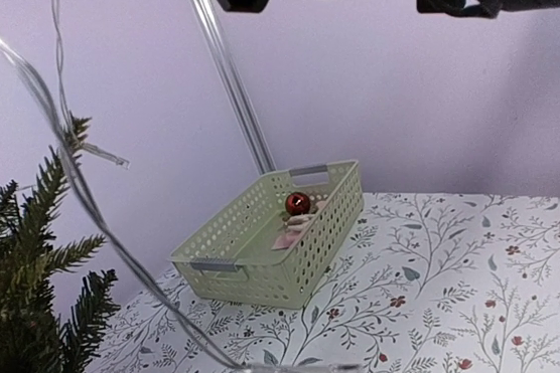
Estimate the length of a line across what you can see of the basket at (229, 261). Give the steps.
True size ≈ 30.4 cm
Edges: (214, 298), (359, 175)
Size in pixels = √((359 − 214)² + (298 − 175)²) = 190 px
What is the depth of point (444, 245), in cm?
41.9
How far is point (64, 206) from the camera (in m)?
0.52
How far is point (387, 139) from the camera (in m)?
0.62
